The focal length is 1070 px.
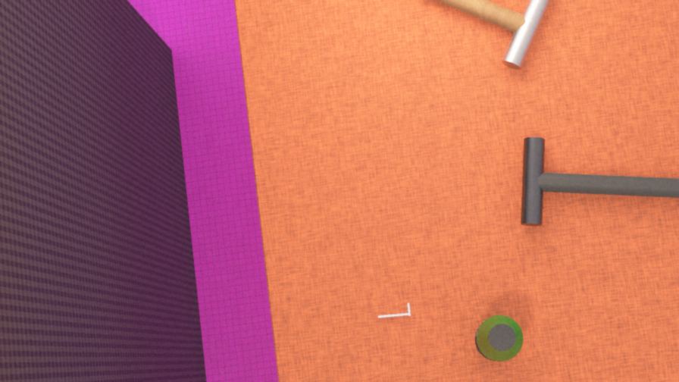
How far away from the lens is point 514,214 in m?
1.366

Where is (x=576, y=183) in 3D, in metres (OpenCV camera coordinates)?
(0.296, -0.010, 1.339)

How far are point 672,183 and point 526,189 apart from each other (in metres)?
0.179

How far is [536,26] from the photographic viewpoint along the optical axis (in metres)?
1.378

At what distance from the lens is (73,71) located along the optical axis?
1509 millimetres

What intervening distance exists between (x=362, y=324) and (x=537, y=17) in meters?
0.454

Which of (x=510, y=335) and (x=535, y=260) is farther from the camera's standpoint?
(x=535, y=260)

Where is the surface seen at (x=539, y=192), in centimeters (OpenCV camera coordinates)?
(25.2, 0.2, 134.4)

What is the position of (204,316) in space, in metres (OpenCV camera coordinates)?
(-0.262, 0.244, 2.081)

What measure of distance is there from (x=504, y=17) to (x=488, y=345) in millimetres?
435

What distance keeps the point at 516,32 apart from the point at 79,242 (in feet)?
2.098

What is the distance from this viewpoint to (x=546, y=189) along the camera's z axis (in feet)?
4.418

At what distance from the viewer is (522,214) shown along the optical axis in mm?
1346

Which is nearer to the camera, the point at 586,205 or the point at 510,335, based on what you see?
the point at 510,335

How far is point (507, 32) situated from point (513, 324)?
40.3cm

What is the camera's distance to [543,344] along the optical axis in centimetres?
133.8

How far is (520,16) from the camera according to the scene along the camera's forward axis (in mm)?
1381

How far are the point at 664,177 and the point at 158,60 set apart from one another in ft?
3.469

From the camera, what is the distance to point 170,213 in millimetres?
1967

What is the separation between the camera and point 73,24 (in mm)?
1543
